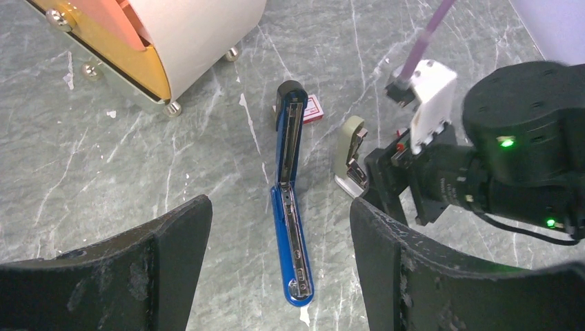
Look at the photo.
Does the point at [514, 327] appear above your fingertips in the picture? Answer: no
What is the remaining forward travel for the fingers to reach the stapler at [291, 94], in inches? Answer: 6.0
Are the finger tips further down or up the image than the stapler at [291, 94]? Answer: down
